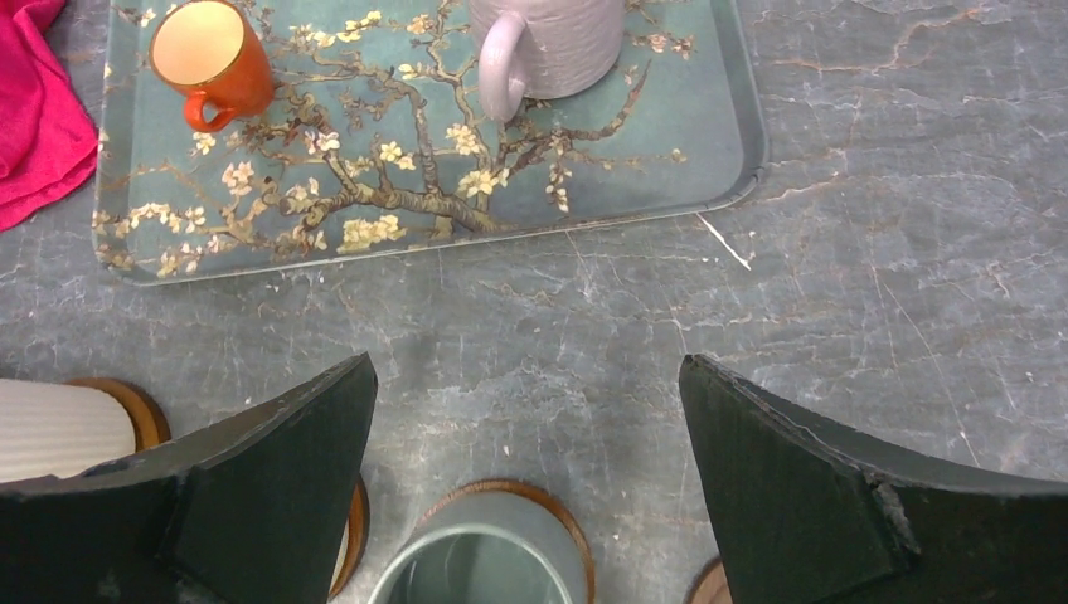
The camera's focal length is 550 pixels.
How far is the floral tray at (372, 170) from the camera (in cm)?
37.3
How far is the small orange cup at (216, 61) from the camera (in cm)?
33.5
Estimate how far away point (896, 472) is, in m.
0.069
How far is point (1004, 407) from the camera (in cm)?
30.9
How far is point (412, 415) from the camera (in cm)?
33.4
